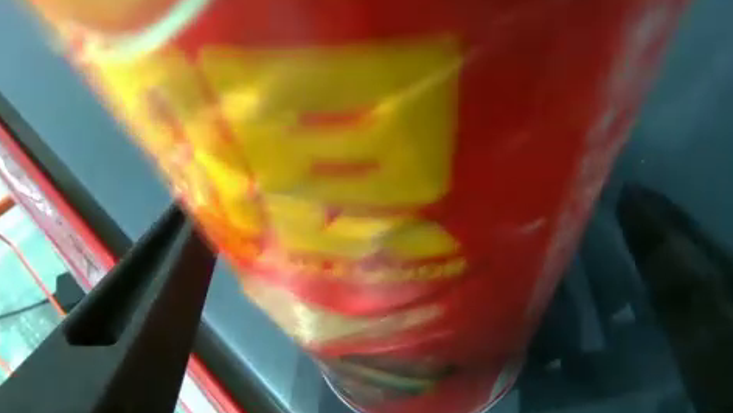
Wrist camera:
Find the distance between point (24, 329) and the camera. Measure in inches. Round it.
It's 47 inches away.
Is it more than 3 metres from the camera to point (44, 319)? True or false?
False
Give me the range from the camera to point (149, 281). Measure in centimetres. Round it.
9 centimetres from the camera.
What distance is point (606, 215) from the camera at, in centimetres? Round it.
I'd estimate 18 centimetres.
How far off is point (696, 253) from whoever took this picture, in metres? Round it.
The depth is 0.09 metres.
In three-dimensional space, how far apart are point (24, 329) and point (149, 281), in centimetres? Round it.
That's roughly 136 centimetres.
